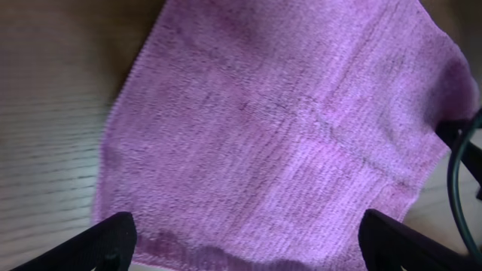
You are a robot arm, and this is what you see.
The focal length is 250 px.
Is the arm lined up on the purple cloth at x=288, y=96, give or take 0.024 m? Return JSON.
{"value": false}
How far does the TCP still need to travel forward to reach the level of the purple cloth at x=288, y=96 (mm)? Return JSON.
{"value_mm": 117}
